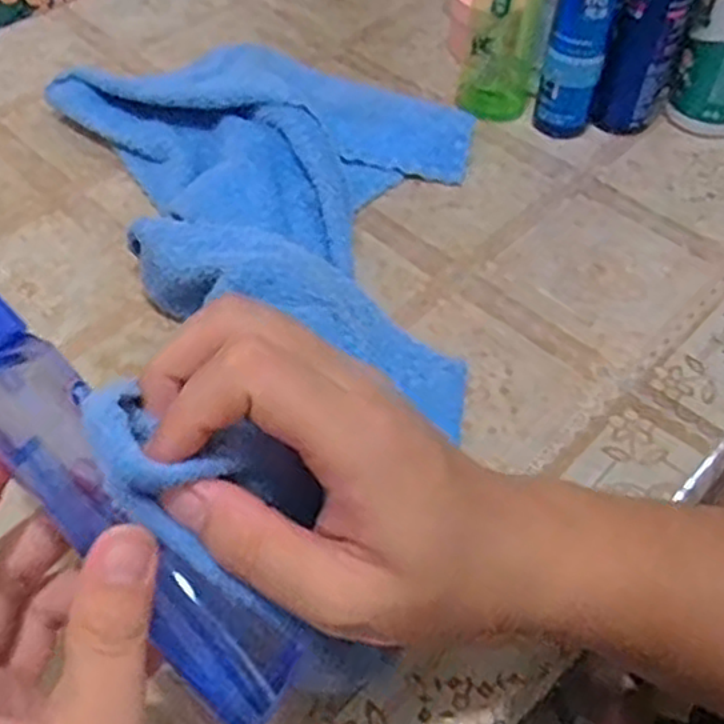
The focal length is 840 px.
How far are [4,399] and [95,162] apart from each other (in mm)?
321

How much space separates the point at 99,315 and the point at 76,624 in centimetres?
25.8

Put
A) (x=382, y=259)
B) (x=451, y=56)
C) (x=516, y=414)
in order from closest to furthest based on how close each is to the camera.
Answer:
(x=516, y=414) < (x=382, y=259) < (x=451, y=56)

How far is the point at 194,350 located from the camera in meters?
0.247

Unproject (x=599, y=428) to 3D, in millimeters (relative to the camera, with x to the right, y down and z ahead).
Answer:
(115, 32, 420)

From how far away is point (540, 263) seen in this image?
0.488 metres

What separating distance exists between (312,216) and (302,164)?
0.044 metres

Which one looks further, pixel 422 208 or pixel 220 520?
pixel 422 208

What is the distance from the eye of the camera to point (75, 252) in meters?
0.480

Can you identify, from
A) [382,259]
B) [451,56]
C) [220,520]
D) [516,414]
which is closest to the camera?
[220,520]

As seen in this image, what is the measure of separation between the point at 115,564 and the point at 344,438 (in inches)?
2.69

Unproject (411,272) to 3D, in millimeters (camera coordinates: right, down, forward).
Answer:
(28, -52, 482)

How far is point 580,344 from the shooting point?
1.481 feet

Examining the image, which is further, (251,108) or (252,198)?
(251,108)

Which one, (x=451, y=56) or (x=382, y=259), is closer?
(x=382, y=259)

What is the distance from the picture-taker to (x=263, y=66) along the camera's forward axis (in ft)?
1.766

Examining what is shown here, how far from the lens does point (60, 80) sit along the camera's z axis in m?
0.537

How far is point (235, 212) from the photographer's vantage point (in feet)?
1.465

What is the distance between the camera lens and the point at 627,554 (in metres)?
0.284

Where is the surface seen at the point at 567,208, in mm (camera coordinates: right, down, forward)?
(126, -95, 518)

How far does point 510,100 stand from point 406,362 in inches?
9.66

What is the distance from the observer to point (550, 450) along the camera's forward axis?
41.2cm

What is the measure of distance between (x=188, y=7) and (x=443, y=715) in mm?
556
